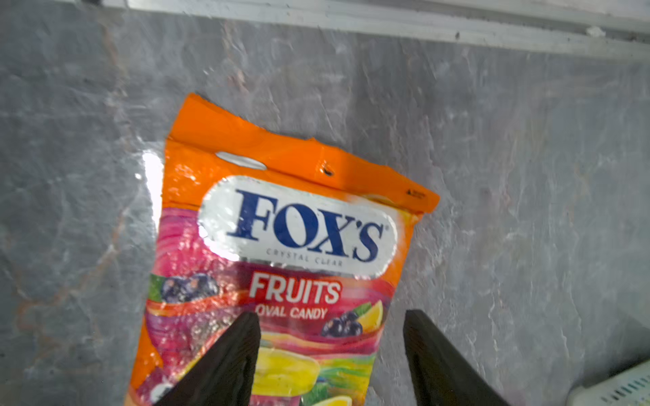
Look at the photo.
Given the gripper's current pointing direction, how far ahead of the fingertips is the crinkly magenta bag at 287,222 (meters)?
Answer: 0.027 meters.
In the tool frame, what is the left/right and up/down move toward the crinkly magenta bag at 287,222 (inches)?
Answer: Go 0.7 inches to the left and 1.2 inches up.
